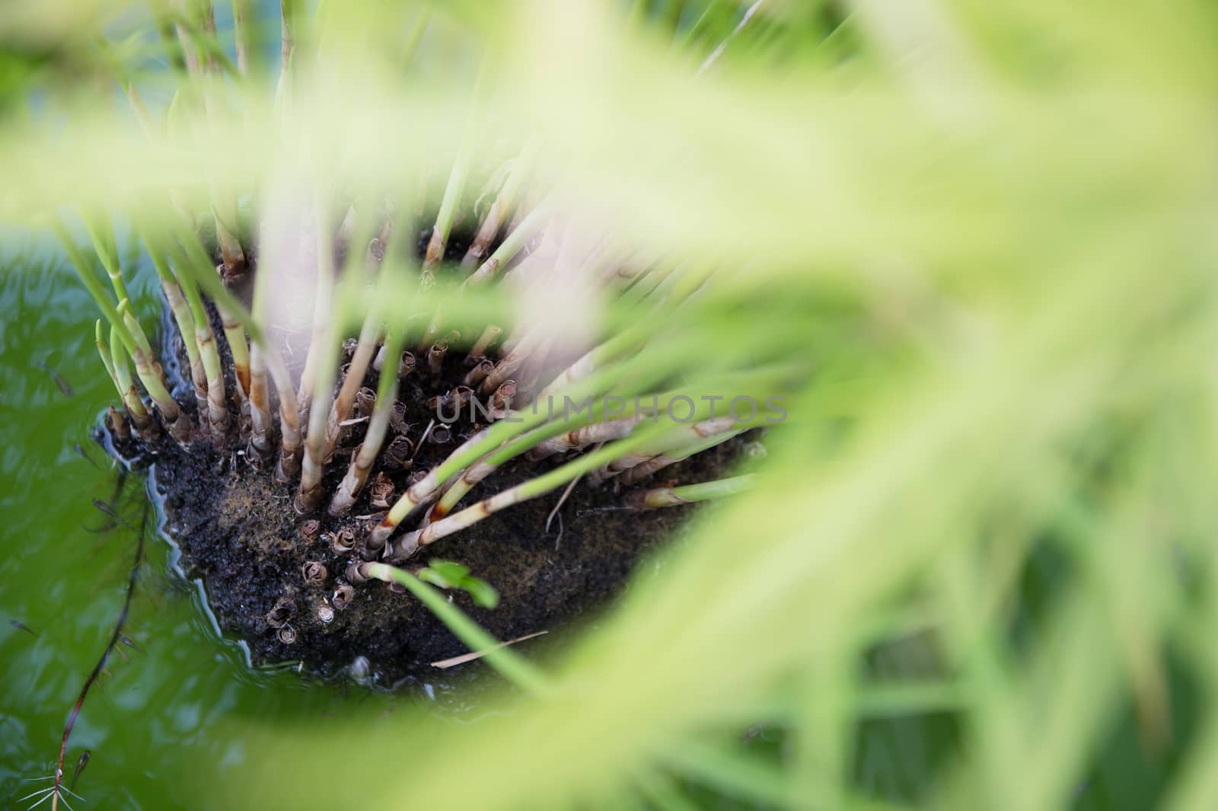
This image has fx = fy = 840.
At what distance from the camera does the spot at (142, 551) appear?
Approx. 0.360 m
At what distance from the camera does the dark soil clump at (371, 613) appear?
Approx. 0.339 m
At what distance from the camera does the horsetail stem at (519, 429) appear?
Approx. 0.247 m
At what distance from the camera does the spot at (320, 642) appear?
Approx. 0.344 m
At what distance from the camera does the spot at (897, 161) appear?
Approx. 0.141 m
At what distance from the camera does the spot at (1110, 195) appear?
Approx. 0.139 m
